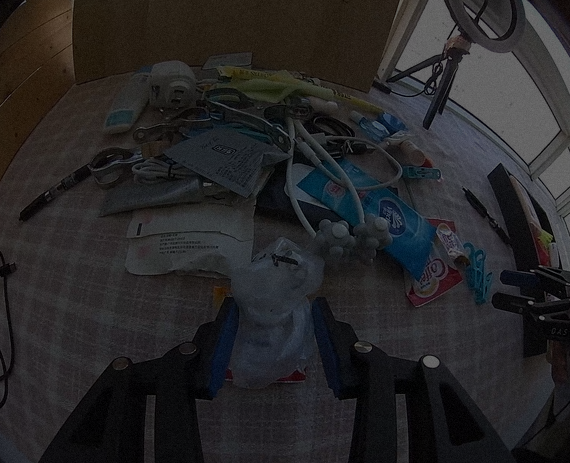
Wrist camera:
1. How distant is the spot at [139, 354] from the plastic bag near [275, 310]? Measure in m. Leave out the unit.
0.096
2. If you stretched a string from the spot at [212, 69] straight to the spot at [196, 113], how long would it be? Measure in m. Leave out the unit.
0.111
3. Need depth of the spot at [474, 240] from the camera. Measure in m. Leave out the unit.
0.225
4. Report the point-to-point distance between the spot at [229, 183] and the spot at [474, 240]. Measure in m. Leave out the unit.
0.291
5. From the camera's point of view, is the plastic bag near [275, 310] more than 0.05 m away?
Yes
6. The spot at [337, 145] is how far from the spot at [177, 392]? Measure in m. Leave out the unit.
0.215
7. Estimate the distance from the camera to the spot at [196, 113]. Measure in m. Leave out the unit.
0.183
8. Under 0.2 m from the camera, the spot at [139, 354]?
Yes
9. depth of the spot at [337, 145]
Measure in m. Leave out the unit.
0.204
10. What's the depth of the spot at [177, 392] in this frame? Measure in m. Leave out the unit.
0.051
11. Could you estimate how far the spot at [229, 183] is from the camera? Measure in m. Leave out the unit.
0.140
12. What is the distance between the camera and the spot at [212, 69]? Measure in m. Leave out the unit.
0.233
